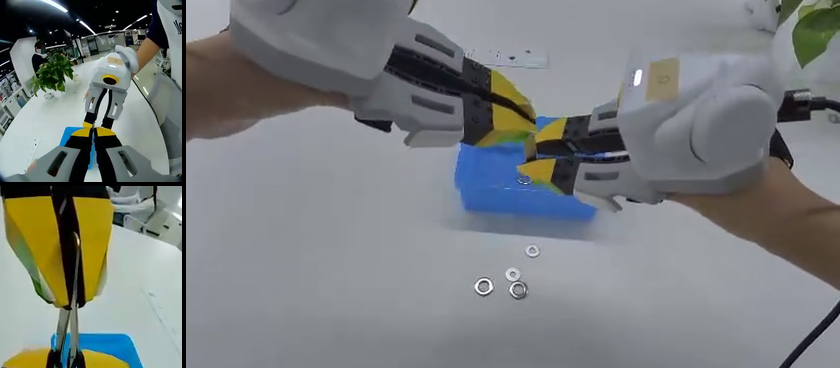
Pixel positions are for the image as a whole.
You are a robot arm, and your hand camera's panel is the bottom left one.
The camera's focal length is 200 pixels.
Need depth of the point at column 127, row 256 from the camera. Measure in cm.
66.5 centimeters, roughly.
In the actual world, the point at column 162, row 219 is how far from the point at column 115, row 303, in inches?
Looks like 156.3 inches.
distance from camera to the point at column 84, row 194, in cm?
Roughly 8.7 centimeters.
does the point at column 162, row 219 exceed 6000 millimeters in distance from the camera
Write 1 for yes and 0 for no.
0
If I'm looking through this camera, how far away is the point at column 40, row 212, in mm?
It's roughly 75 millimeters from the lens.
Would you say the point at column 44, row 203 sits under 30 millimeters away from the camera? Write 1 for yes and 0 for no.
0
